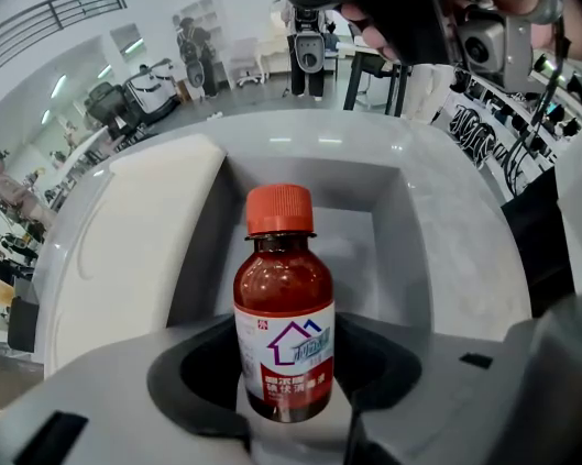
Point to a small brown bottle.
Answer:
(284,321)

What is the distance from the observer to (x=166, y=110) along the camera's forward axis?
2.52 metres

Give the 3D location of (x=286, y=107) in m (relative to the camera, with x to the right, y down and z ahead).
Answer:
(-0.047, -1.704, 1.942)

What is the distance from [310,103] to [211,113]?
5.082 feet

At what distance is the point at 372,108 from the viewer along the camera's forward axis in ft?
5.21

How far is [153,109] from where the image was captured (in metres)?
2.29

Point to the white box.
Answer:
(397, 189)

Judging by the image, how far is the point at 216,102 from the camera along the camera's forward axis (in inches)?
93.14

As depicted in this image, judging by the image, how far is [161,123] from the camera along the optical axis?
2.42m

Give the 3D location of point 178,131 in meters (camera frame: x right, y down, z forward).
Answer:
(-0.250, -0.229, 0.294)

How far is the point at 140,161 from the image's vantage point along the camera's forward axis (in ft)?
0.82

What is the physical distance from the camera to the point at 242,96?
91.77 inches

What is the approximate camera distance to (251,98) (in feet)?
7.31
